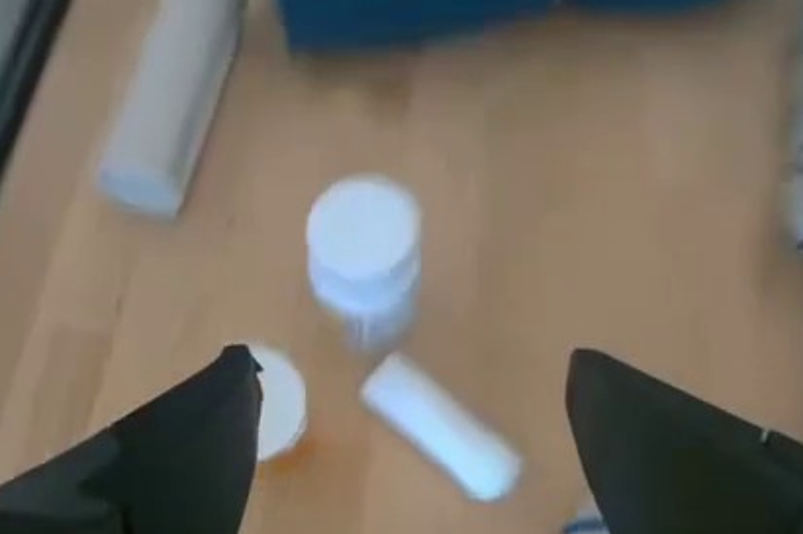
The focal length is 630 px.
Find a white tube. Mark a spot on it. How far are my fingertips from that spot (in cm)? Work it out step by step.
Where the fingertips would meet: pixel (416, 389), depth: about 10.9 cm
White tube: pixel (441, 427), depth: about 28.9 cm
Ahead = object depth - fingertip depth = 28.9 - 10.9 = 18.0 cm
Right of the fingertips: about 2.9 cm
Down from the fingertips: about 4.8 cm
Straight-line distance = sqrt(ahead^2 + right^2 + down^2) = sqrt(18.0^2 + 2.9^2 + 4.8^2) = 18.9 cm
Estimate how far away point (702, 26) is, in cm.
39.9
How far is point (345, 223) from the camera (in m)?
0.25
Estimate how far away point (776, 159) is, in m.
0.36
